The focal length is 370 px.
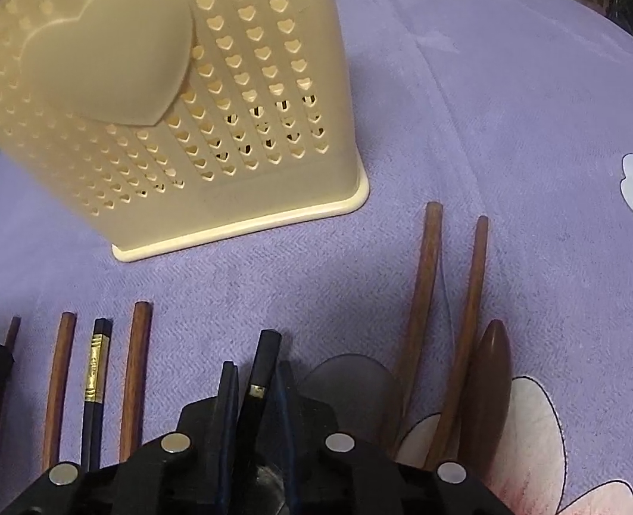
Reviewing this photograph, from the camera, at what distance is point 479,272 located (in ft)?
0.43

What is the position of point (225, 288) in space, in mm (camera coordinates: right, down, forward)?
(-38, 13, 150)

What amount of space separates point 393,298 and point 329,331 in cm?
2.7

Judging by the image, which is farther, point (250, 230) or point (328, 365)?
point (250, 230)

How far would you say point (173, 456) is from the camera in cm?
6.5

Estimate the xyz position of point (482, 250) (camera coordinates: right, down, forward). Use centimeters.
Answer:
(6.7, -0.3, 13.6)

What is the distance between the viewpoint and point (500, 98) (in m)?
0.18

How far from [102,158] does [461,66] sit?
216mm

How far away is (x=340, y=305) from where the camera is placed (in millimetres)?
138

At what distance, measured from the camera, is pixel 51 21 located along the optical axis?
0.06 metres

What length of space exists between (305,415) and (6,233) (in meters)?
0.28

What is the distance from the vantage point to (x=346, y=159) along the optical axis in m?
0.14

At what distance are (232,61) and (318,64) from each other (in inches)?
1.01

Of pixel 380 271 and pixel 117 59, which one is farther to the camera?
pixel 380 271

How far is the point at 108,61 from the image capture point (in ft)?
0.27

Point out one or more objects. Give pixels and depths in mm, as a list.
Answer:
- black gold-banded chopstick [264,360]: 125 mm
- grey spoon [353,390]: 115 mm
- wooden handle [490,384]: 103 mm
- cream perforated utensil holder [147,104]: 99 mm
- metal spoon [267,509]: 98 mm

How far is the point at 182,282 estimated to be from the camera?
156 mm

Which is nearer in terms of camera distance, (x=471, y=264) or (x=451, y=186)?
(x=471, y=264)
